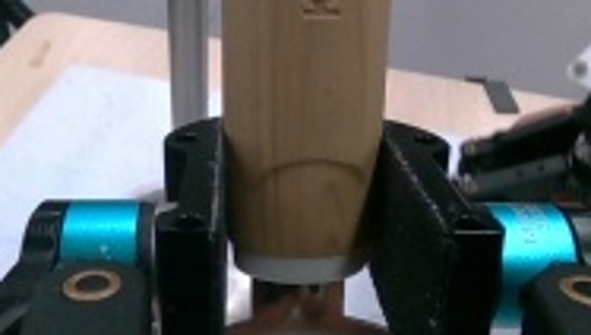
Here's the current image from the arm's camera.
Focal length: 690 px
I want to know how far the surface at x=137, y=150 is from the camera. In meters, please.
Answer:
0.512 meters
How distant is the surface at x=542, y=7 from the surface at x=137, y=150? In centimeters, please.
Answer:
175.1 centimeters
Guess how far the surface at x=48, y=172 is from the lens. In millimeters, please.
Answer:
485 millimeters
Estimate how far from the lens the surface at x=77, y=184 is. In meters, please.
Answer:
0.479 meters
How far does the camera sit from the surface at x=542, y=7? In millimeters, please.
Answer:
1998 millimeters
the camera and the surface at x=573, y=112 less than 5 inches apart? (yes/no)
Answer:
no
